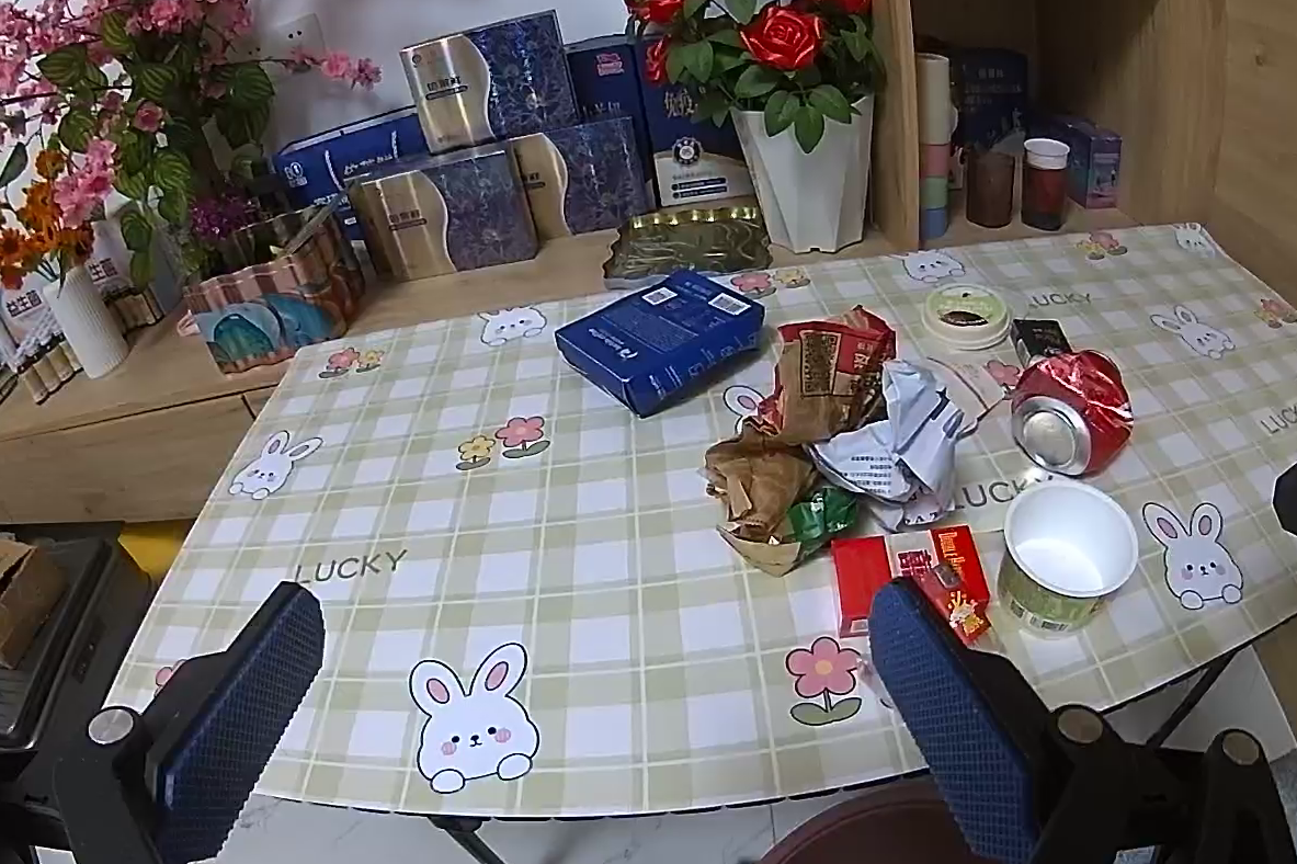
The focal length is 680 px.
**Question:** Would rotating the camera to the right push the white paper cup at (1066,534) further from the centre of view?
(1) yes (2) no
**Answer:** 2

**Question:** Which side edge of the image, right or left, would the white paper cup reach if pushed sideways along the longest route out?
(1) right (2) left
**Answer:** 2

